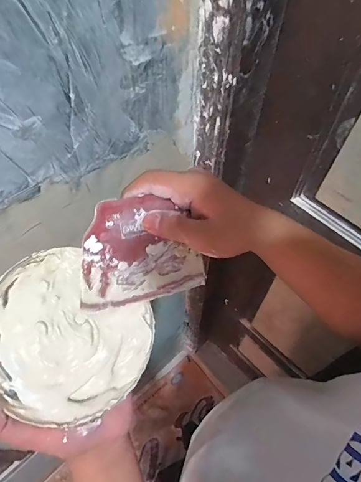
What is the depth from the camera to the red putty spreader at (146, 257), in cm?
32.1
